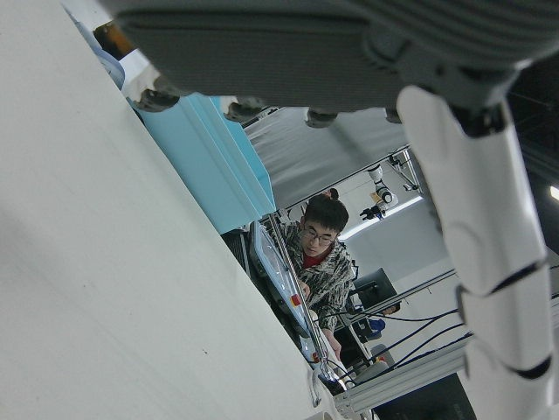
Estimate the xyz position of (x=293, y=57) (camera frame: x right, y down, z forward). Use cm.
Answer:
(0.2, -3.0, 8.2)

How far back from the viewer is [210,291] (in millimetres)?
609

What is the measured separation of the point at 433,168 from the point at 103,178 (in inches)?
18.05

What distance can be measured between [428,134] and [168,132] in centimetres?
66.3

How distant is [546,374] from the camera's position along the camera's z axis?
0.09 metres

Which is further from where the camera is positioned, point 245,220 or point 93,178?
point 245,220

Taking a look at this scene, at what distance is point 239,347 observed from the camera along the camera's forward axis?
0.61 metres

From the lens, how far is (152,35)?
0.260 feet

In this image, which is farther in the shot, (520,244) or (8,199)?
(8,199)

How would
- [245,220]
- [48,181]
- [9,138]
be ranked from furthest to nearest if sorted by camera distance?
[245,220] > [48,181] > [9,138]

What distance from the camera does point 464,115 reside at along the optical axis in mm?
72

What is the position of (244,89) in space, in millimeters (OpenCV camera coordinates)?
(-8, -27, 92)

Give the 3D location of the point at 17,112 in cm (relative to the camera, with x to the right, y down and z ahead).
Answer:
(-24.8, -9.0, 37.9)

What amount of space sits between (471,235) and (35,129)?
0.43 meters

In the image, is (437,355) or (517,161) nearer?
(517,161)

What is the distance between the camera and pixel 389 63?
0.08 metres

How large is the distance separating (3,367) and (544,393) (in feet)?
0.93

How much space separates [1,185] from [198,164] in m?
0.42

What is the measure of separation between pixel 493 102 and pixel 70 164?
435 mm

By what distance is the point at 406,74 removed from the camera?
77mm

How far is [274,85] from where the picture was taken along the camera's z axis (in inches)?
3.52

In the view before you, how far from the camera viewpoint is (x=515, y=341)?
0.279 feet

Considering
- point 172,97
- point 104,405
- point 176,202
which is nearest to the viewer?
point 172,97
